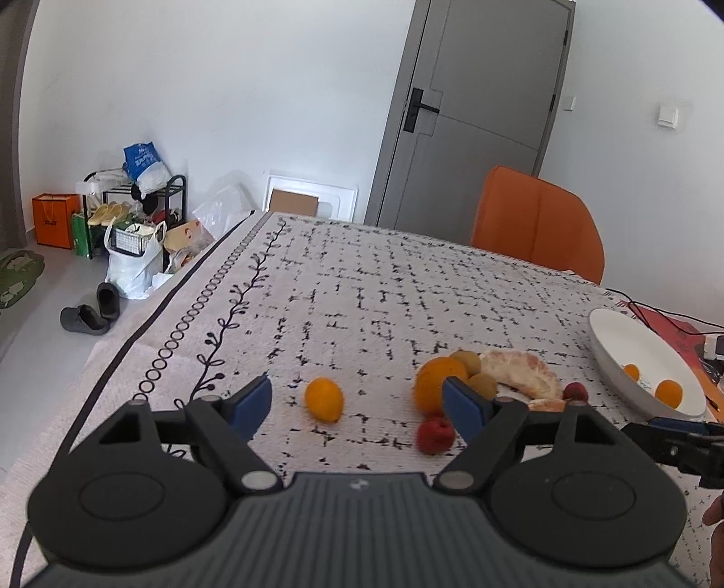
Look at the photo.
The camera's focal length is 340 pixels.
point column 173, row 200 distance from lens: 59 inches.
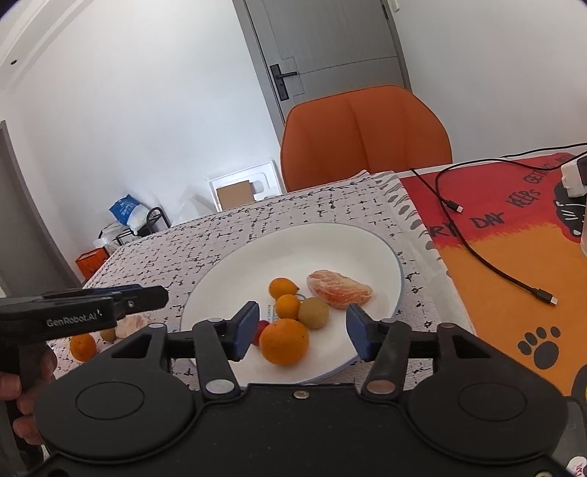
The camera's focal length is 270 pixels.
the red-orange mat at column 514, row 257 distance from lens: 9 inches.
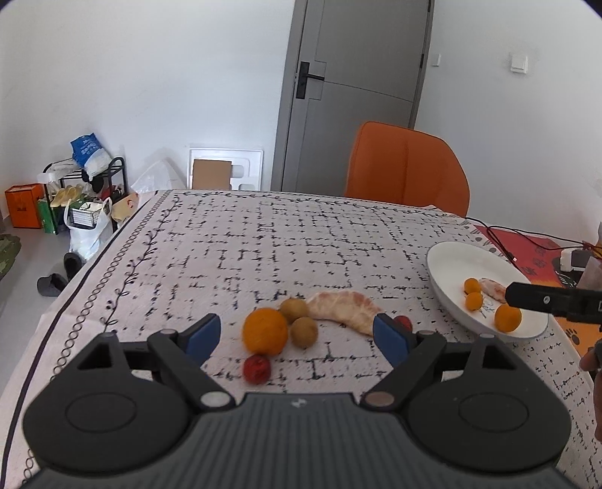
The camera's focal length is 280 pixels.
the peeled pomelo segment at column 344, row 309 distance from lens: 11 inches.
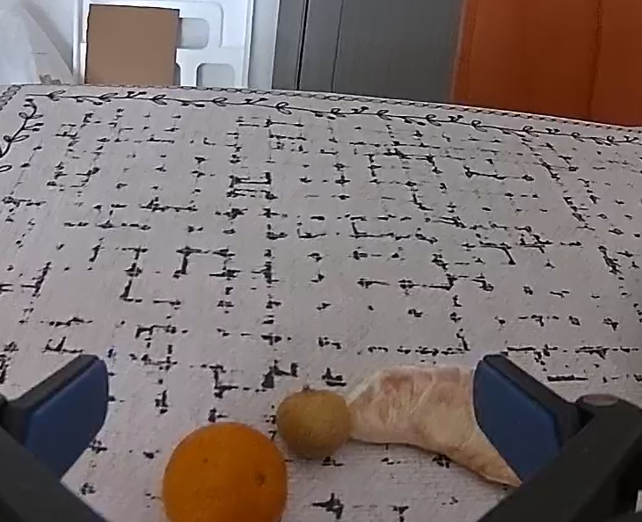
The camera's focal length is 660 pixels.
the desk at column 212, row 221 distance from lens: 13 inches.
